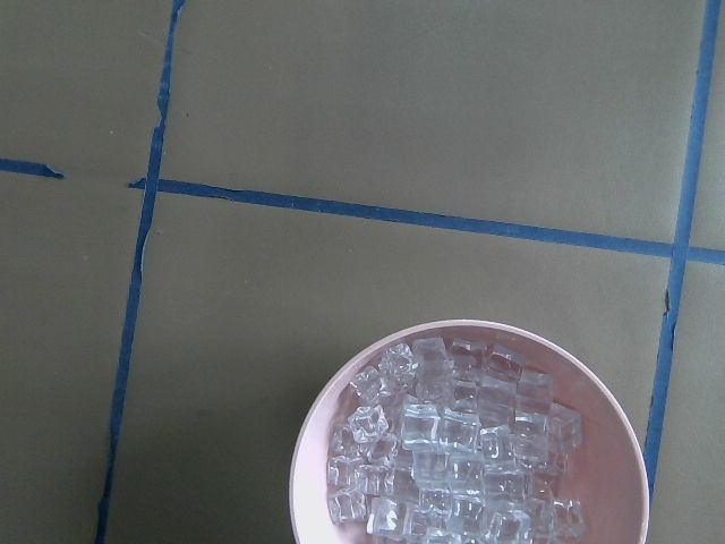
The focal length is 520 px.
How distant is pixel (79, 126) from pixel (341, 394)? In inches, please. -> about 11.9 inches
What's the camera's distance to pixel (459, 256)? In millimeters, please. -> about 394 millimeters
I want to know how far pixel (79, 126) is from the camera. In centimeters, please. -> about 42.3 centimeters
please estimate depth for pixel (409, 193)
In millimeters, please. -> about 398 millimeters
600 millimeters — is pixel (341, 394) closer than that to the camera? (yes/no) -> yes
